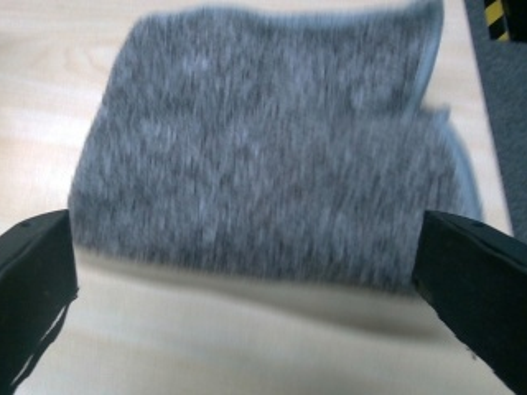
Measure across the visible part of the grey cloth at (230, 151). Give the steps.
Physical span ≈ 14.0 cm
Edges: (81, 156), (458, 145)
Span in pixels = √((458 - 81)² + (156 - 145)²) = 377 px
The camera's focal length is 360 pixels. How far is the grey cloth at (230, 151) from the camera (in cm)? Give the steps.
Depth = focal length × physical span / span in pixels = 360 × 14.0 / 377 = 13.4 cm
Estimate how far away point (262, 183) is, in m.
0.13
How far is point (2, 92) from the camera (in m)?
0.20
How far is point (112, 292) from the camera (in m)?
0.14
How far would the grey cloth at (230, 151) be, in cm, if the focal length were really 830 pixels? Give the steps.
Depth = focal length × physical span / span in pixels = 830 × 14.0 / 377 = 30.8 cm
